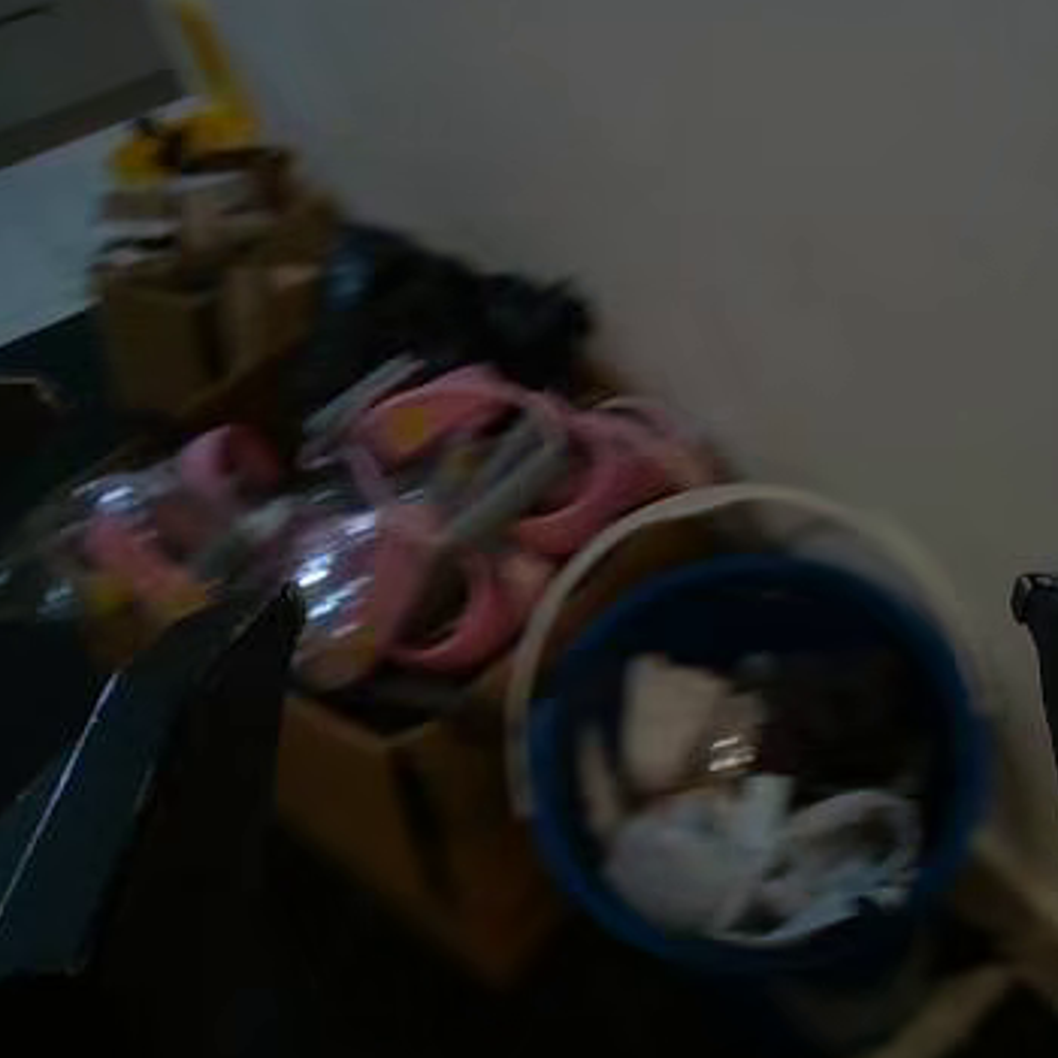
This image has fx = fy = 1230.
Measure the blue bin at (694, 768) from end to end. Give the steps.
Physical size ≈ 26.6 cm
Opposite edges: (535, 774), (988, 757)
Apparent size = √((988 - 535)² + (774 - 757)²) = 453 px
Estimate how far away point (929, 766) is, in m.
0.713
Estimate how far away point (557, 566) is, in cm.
83.5
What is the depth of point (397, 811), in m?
0.781
